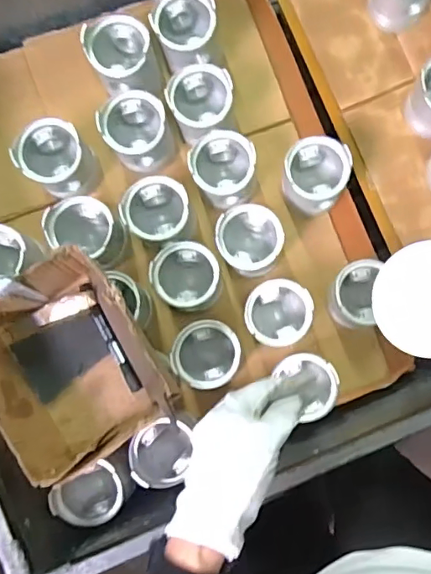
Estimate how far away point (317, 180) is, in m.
0.66
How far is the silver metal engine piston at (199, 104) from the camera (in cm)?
70.5
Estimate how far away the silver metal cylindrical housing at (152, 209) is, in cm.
69.1
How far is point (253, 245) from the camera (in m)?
0.65
